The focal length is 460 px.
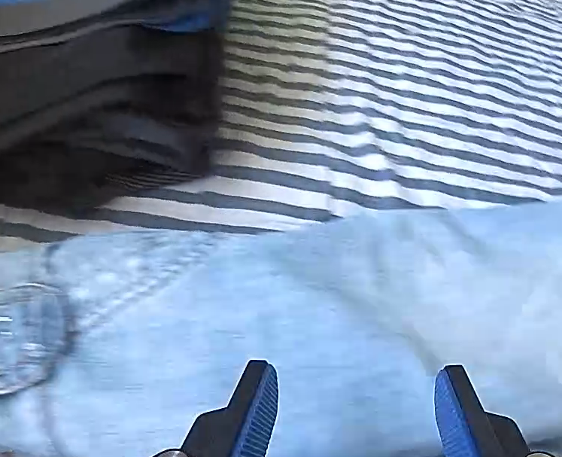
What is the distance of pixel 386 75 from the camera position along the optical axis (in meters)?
0.40

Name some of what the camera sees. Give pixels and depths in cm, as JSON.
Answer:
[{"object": "striped bed", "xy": [467, 40], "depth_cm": 46.7}]

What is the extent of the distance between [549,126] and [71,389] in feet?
1.48

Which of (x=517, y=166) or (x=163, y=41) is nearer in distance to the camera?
(x=163, y=41)

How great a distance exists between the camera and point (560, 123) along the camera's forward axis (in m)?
0.40

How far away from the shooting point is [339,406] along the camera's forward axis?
0.648ft

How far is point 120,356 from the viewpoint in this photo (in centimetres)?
18.8

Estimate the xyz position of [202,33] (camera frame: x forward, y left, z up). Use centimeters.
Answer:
(25.5, 4.9, 11.4)

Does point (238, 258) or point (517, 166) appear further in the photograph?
point (517, 166)

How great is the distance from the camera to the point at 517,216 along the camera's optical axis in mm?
317

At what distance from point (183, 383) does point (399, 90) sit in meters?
0.31

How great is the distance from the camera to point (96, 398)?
179 millimetres

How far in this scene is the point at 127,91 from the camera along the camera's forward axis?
23.5cm

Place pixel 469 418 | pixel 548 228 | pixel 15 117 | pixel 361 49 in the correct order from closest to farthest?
pixel 469 418 < pixel 15 117 < pixel 548 228 < pixel 361 49

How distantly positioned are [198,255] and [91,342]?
6.3 cm

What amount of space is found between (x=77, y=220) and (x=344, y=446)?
21.2 cm

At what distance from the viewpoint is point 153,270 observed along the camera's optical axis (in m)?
0.20

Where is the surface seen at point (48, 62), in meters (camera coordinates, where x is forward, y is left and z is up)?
(0.231, 0.136, 0.094)
